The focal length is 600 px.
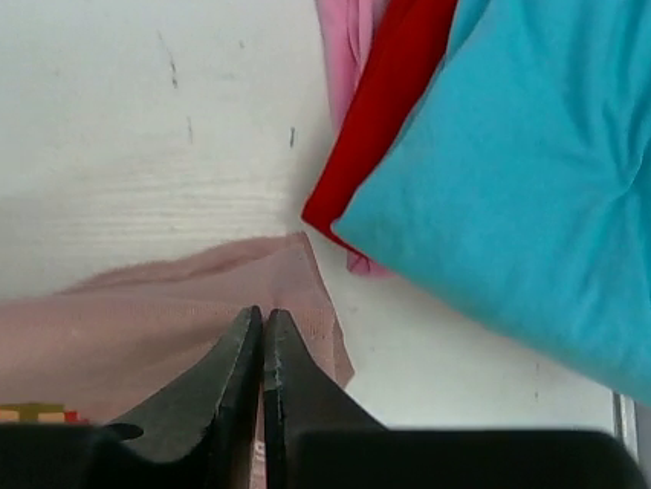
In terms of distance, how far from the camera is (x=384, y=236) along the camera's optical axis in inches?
11.78

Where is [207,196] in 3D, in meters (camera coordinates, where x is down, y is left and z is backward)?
(-0.029, 0.073, -0.365)

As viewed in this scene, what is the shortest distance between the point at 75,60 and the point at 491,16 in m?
0.236

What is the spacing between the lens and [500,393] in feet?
1.316

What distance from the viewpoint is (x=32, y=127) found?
0.345 metres

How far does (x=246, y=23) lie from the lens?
1.218 ft

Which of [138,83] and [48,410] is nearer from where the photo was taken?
[48,410]

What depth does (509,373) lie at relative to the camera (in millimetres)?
403

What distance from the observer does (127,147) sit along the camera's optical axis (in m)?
0.356

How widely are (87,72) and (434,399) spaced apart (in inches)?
11.74

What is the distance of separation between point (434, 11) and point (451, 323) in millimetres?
192

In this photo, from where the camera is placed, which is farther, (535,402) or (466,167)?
(535,402)

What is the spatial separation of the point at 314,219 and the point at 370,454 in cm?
30.5

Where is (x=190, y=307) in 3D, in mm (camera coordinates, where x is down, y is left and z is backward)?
(33, 70, -307)

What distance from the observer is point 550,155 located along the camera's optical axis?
0.953 feet

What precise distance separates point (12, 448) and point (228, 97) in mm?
355

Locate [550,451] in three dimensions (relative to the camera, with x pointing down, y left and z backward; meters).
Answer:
(0.012, -0.013, -0.034)

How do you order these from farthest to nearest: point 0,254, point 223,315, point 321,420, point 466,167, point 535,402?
point 535,402
point 0,254
point 223,315
point 466,167
point 321,420

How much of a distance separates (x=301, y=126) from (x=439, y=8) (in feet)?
0.355

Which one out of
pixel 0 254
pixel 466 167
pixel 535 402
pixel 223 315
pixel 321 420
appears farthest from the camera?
pixel 535 402

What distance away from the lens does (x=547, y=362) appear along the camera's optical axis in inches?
16.07

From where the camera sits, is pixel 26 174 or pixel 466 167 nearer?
pixel 466 167

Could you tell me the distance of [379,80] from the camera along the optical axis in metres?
0.320
